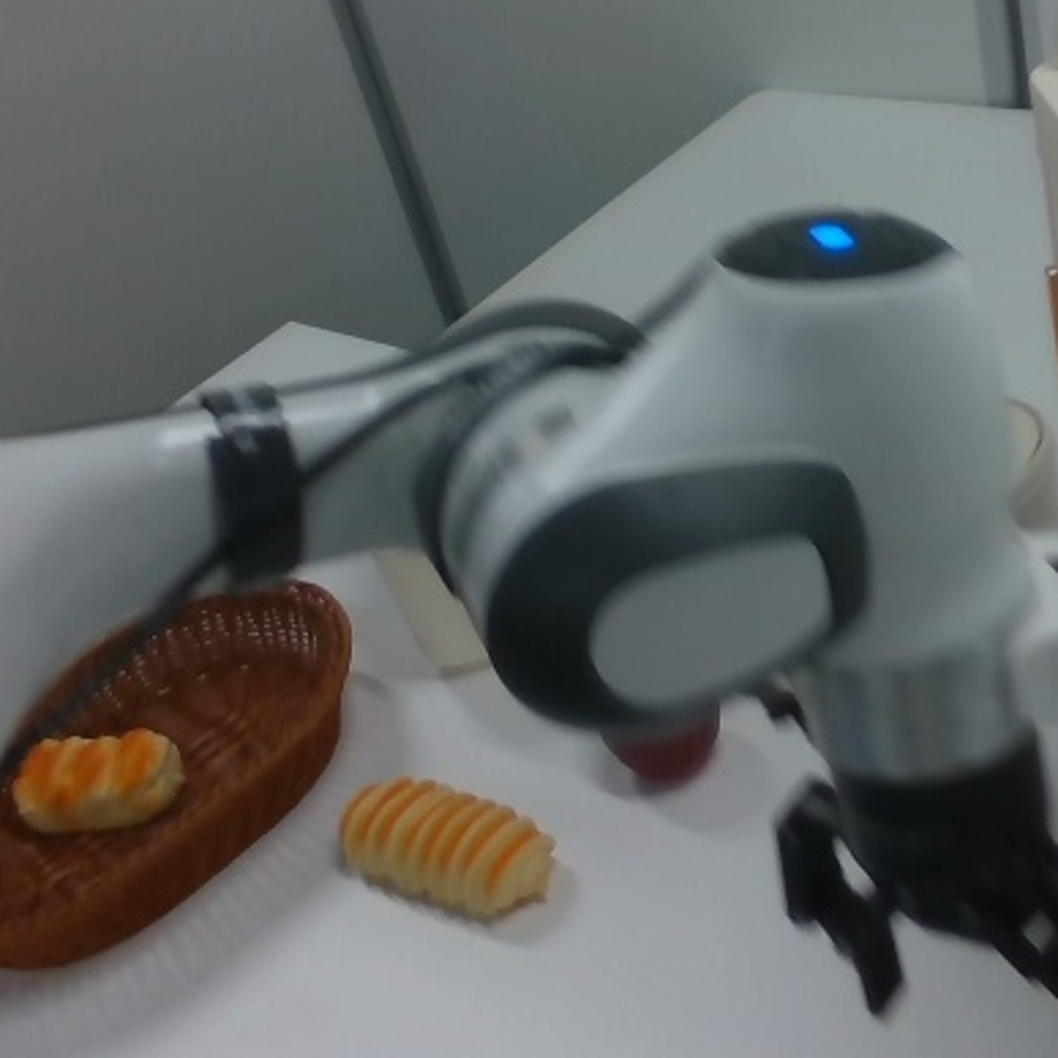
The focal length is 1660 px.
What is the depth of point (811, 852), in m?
0.632
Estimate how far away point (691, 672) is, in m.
0.466
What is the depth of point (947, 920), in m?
0.607
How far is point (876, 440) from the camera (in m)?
0.475
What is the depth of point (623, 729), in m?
0.480
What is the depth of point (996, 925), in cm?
58.3
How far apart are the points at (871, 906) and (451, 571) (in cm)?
23.1
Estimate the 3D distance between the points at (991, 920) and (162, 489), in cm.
31.8
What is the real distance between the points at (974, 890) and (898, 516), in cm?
17.9
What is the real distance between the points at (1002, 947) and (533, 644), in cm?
23.7
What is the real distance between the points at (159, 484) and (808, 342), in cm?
20.9
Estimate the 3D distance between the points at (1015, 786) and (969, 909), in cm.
5.9
